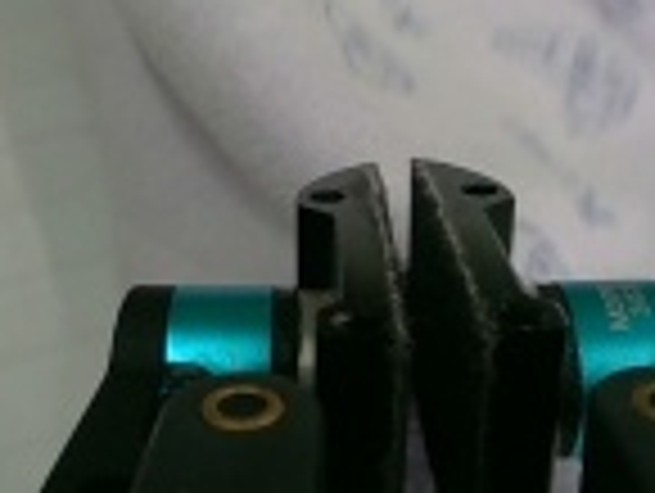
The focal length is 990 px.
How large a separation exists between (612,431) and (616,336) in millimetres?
16

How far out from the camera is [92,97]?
0.236 meters

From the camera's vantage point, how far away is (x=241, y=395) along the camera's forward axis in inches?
2.88

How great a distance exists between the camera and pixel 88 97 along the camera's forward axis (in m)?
0.250

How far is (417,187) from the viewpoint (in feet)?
0.349

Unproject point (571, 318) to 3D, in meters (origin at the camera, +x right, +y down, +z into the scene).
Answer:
(0.021, 0.006, 0.085)

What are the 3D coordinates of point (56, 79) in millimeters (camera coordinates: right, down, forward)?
(-71, -44, 252)

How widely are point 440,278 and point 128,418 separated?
3.1 cm

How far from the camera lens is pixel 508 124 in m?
0.231

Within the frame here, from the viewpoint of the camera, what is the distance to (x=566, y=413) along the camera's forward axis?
83 mm

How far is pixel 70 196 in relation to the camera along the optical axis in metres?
0.232

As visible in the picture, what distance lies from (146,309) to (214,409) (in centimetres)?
1.9

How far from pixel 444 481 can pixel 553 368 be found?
0.017m

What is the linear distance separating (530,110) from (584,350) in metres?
0.161

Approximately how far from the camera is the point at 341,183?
0.379ft

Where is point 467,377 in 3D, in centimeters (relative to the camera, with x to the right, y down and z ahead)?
(1.2, 1.1, 8.3)

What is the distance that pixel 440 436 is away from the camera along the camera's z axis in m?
0.090
